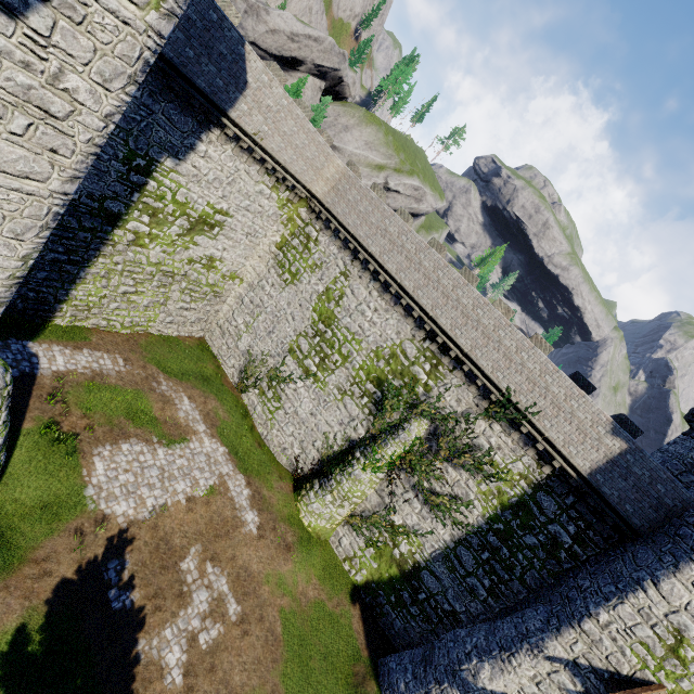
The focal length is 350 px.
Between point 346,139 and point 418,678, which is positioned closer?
point 418,678

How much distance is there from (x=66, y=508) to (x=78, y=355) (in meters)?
7.50

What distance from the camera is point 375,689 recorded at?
1634cm

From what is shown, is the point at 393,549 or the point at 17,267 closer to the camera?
the point at 17,267

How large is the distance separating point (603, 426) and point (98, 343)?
2502 cm

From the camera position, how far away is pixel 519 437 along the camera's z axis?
17.3 m

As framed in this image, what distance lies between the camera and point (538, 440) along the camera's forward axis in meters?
16.6

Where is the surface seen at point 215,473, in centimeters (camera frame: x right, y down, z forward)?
(-695, 667, 1831)

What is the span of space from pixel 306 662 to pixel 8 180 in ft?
66.3

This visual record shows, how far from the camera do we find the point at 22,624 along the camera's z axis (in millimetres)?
10016

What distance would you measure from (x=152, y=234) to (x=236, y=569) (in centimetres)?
1713

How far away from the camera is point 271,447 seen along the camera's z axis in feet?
76.5

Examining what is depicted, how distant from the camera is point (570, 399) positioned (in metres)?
16.1

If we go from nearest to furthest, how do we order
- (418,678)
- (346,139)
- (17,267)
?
1. (17,267)
2. (418,678)
3. (346,139)

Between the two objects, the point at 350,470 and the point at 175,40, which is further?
the point at 350,470

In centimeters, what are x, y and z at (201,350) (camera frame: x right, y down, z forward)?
(-1031, 27, 2453)

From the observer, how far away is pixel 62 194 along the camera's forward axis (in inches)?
284

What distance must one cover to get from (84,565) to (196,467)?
6.11 meters

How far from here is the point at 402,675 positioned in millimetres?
16391

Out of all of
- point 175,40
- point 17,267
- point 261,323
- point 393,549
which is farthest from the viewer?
point 261,323

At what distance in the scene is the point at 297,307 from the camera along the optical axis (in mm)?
23156

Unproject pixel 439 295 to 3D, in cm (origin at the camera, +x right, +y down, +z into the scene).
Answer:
(503, -279, 1883)

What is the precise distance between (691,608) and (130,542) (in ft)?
67.3
